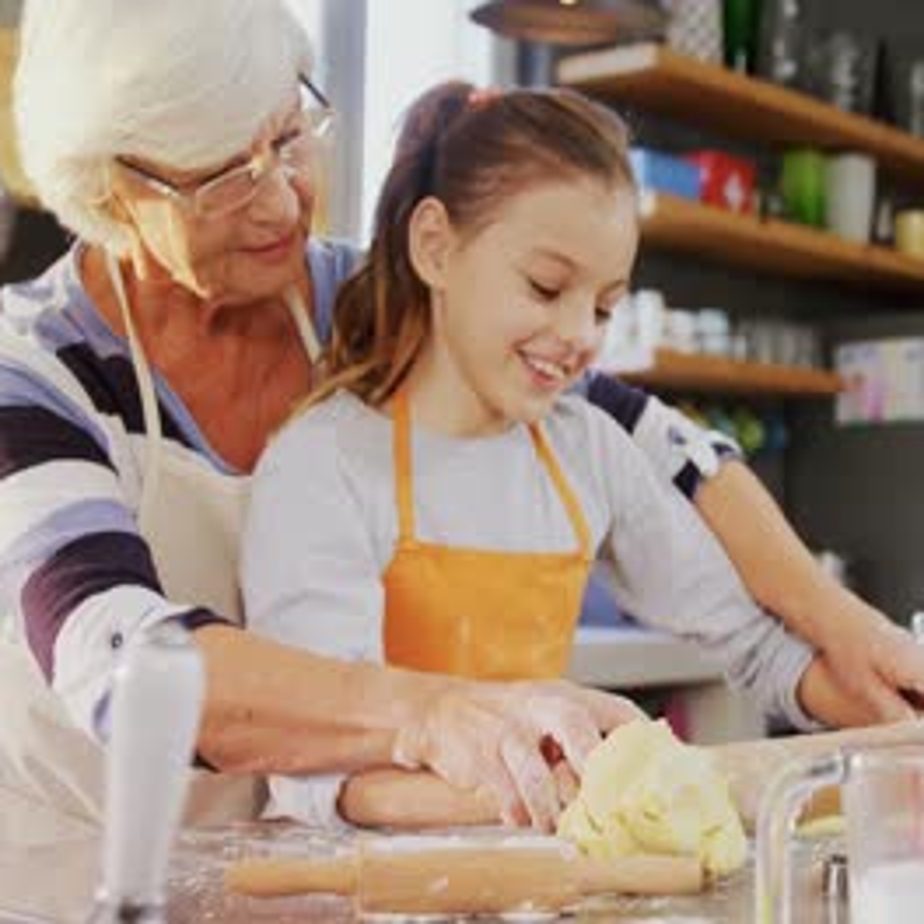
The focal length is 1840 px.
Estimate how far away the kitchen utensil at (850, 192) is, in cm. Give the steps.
Endpoints: (851, 152), (851, 241)
Actual size ≈ 19.6 cm
Size in the image = 241 − 152 = 89 px
Distance = focal length × actual size ÷ size in the image = 1840 × 19.6 ÷ 89 = 405.2 cm
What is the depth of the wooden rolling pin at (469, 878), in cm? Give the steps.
Endpoints: (226, 880), (709, 880)
Actual size ≈ 21.1 cm
Size in the image = 709 − 226 = 483 px
Distance = focal length × actual size ÷ size in the image = 1840 × 21.1 ÷ 483 = 80.4 cm
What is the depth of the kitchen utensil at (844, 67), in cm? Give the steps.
Endpoints: (845, 29), (845, 111)
Actual size ≈ 18.3 cm
Size in the image = 111 − 29 = 82 px
Distance = focal length × actual size ÷ size in the image = 1840 × 18.3 ÷ 82 = 410.6 cm
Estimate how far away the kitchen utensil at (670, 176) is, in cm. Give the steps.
Endpoints: (631, 163), (701, 182)
Actual size ≈ 13.7 cm
Size in the image = √((701 − 631)² + (182 − 163)²) = 73 px
Distance = focal length × actual size ÷ size in the image = 1840 × 13.7 ÷ 73 = 345.3 cm
